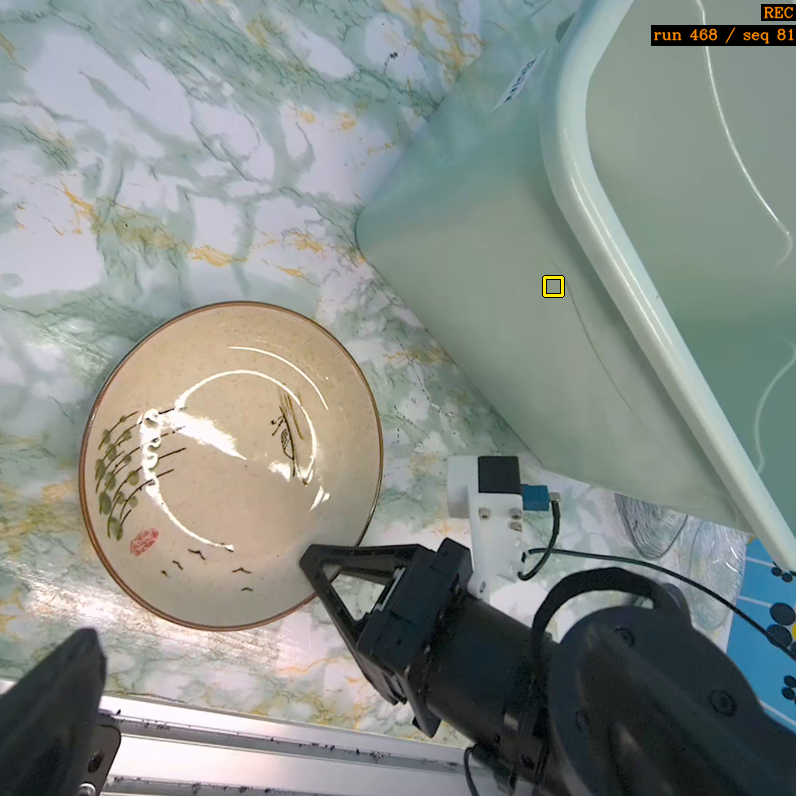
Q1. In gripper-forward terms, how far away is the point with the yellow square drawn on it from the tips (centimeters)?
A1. 17.7 cm in the pointing direction.

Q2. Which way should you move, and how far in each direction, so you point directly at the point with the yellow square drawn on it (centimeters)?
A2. The move is 11.1 cm to the right and 1.6 cm up.

